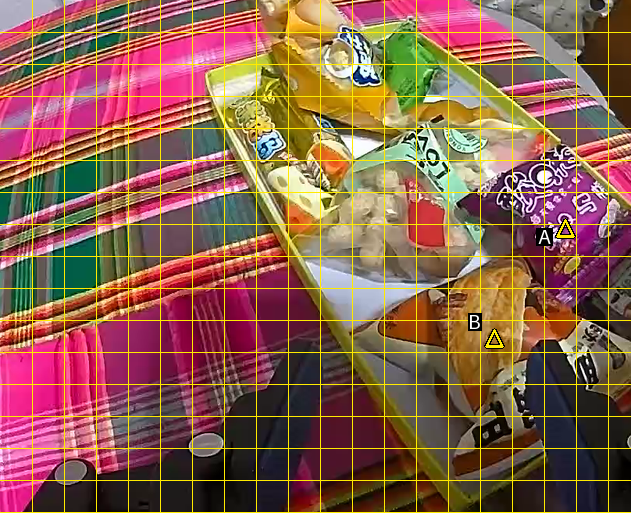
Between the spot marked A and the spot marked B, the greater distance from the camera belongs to the spot marked A.
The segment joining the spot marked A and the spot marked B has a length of 2.4in.
